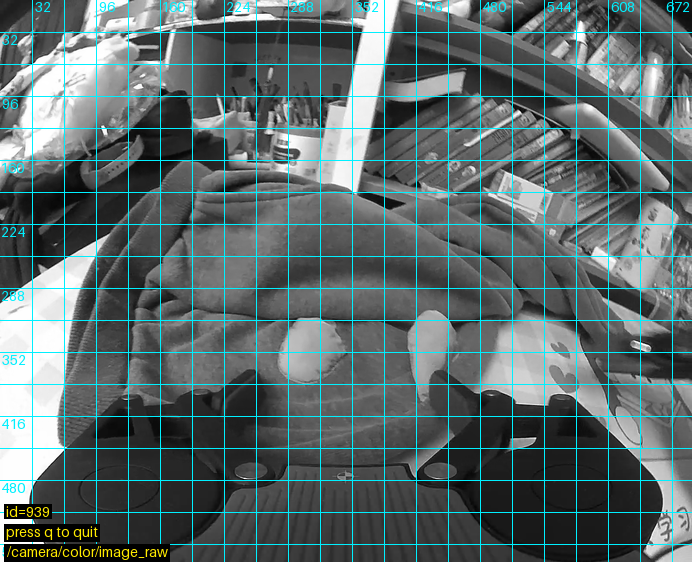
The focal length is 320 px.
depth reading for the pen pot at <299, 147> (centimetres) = 48
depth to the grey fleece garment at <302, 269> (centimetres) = 19
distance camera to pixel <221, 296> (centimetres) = 18
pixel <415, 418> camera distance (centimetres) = 14
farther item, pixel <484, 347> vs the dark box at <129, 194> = dark box at <129, 194>
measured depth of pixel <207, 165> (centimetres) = 43
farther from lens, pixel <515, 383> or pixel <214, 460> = pixel <515, 383>
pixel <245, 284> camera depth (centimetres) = 18
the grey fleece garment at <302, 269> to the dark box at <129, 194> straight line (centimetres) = 28
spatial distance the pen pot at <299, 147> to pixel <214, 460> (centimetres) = 51
